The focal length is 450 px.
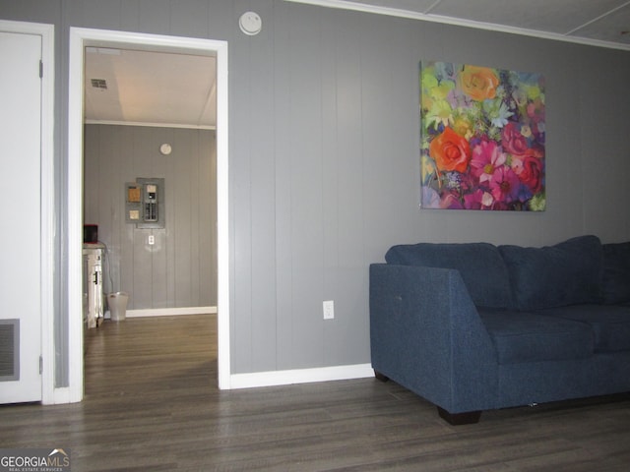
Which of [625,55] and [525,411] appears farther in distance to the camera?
[625,55]

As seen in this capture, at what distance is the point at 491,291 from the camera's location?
2703 mm

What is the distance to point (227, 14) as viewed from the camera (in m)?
2.75

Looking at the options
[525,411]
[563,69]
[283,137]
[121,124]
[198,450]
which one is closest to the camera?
[198,450]

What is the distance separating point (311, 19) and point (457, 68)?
107cm

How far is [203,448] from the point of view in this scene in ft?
6.14

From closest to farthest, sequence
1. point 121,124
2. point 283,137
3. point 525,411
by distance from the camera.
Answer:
1. point 525,411
2. point 283,137
3. point 121,124

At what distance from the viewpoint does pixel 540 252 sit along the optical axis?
293 cm

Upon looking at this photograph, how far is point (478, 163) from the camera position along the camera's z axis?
10.3ft

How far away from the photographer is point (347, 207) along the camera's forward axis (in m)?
2.94

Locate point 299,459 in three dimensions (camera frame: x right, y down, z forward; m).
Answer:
(-0.06, 0.88, 1.77)

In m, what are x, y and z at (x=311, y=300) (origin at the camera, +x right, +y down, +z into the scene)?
(-0.02, 0.41, 2.85)

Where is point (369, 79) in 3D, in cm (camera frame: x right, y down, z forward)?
(36, -105, 300)

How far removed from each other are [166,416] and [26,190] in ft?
4.72

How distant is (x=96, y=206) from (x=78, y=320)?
3.63 metres

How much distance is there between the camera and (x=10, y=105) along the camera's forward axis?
245 cm

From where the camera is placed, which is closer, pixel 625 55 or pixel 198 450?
pixel 198 450

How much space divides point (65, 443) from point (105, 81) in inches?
145

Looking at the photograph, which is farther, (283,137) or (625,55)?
(625,55)

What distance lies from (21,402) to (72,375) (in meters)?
0.29

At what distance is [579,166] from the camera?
3.47 metres

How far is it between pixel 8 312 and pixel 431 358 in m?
2.23

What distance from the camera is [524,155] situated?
328cm
